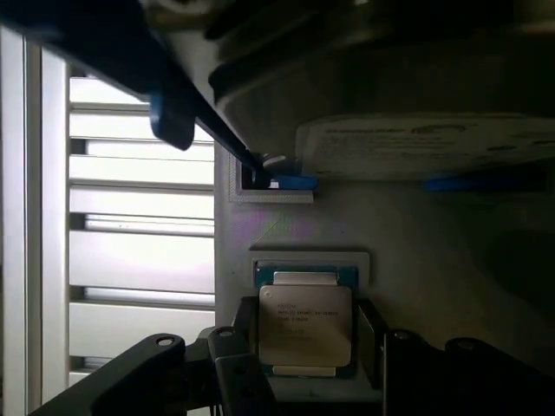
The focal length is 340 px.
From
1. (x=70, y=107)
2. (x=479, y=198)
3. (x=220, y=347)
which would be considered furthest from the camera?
(x=70, y=107)

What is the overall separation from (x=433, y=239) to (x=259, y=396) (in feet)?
0.412

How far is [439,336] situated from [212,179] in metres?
0.138

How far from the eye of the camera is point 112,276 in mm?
182

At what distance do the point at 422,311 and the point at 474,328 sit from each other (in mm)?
27

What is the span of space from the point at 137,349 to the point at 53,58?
0.165 m

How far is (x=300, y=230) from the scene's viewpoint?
168 mm

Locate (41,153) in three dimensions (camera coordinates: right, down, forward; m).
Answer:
(-0.128, -0.032, 0.184)

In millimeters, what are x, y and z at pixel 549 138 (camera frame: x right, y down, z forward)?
(49, -13, 60)

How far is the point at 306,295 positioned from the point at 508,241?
0.338 feet

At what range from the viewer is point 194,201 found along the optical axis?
0.580 feet

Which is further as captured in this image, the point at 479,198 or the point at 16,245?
the point at 16,245

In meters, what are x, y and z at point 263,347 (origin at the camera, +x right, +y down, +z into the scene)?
(-0.006, 0.057, 0.143)

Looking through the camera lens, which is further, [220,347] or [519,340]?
[519,340]

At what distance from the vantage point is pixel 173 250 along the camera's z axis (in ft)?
0.588

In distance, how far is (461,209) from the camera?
16.4 centimetres

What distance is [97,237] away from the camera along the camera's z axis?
0.595 ft

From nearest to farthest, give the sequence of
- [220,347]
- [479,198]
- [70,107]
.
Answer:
[220,347] < [479,198] < [70,107]

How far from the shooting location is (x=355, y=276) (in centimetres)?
15.6

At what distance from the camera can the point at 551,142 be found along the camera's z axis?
6.4cm

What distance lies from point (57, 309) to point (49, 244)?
1.41 inches

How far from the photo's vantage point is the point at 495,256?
0.164 meters

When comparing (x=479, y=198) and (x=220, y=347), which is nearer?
(x=220, y=347)
